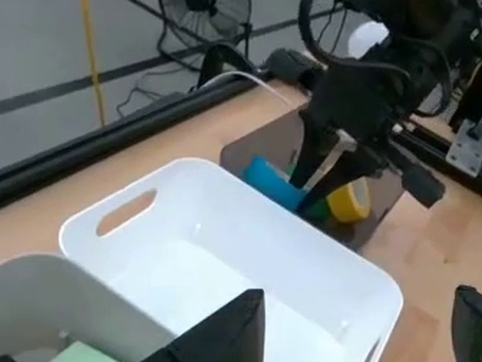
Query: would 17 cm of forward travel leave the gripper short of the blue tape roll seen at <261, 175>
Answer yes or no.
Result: yes
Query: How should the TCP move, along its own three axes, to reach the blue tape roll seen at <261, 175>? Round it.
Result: Move the gripper 0.05 m left, 0.04 m down and 0.30 m forward.
